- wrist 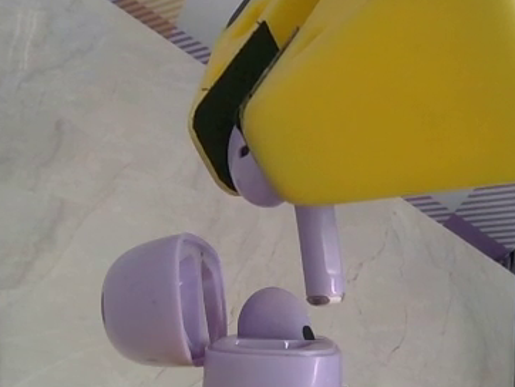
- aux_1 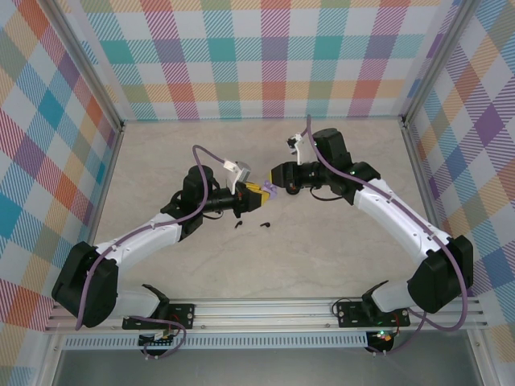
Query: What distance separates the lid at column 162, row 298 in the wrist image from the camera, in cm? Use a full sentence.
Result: Measured from the camera, the lid at column 162, row 298 in the wrist image is 8 centimeters away.
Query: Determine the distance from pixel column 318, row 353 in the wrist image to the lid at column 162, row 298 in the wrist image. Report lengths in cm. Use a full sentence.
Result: The distance from pixel column 318, row 353 in the wrist image to the lid at column 162, row 298 in the wrist image is 2 centimeters.
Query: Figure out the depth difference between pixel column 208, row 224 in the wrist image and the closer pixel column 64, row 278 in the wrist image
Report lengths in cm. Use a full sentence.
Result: Subtracting the depth of pixel column 64, row 278 in the wrist image from that of pixel column 208, row 224 in the wrist image gives 10 centimeters.
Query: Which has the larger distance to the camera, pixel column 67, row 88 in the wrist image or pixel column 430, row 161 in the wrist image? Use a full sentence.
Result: Between pixel column 67, row 88 in the wrist image and pixel column 430, row 161 in the wrist image, the object deeper in the scene is pixel column 67, row 88 in the wrist image.
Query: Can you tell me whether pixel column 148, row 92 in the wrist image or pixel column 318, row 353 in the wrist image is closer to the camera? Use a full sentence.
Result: Out of pixel column 148, row 92 in the wrist image and pixel column 318, row 353 in the wrist image, closest to the camera is pixel column 318, row 353 in the wrist image.
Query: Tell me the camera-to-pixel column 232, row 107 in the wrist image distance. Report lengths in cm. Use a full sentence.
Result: The distance from the camera to pixel column 232, row 107 in the wrist image is 9 centimeters.
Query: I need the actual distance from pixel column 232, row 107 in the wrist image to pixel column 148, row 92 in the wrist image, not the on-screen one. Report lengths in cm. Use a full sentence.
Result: Pixel column 232, row 107 in the wrist image and pixel column 148, row 92 in the wrist image are 51 centimeters apart.
